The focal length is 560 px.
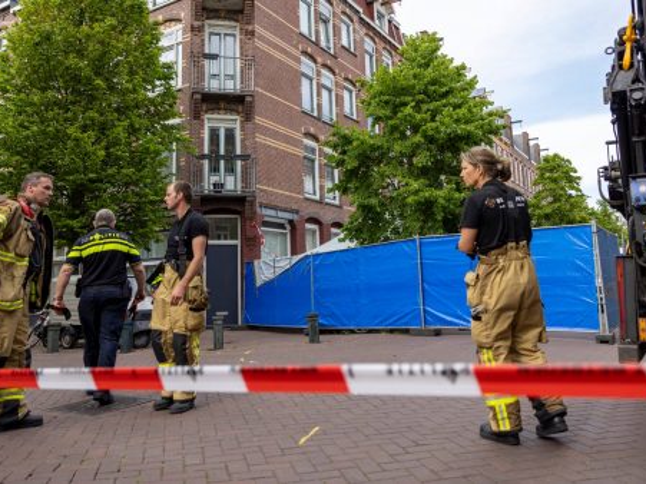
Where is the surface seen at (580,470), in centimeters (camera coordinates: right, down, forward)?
(135, 120, 291)

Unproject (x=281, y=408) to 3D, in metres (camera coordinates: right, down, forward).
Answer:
(-0.35, 1.39, 4.65)

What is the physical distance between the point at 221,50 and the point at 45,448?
16.9 m

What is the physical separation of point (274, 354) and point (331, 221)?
1226 centimetres

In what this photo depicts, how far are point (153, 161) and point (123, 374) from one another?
1224 cm

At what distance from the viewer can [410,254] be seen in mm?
11890

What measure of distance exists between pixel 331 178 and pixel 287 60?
4732mm

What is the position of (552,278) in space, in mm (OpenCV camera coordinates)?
(4168, 663, 10071)

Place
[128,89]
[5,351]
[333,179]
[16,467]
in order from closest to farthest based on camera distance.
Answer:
[16,467]
[5,351]
[128,89]
[333,179]

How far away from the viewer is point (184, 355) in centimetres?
470

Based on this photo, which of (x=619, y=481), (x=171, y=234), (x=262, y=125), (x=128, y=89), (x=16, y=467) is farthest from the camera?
(x=262, y=125)

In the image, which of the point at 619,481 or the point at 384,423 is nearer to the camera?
the point at 619,481

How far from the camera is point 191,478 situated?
9.81 ft

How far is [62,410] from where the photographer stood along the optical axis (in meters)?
4.96

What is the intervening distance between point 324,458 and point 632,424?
2182mm

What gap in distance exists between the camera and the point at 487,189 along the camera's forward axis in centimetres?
365

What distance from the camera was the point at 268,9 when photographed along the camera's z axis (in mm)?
19674

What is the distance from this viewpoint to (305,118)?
69.1ft

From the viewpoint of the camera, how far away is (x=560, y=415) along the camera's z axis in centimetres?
344

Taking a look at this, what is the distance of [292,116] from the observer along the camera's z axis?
2029 centimetres

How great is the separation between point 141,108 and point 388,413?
11.8 meters

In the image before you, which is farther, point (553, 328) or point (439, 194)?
point (439, 194)
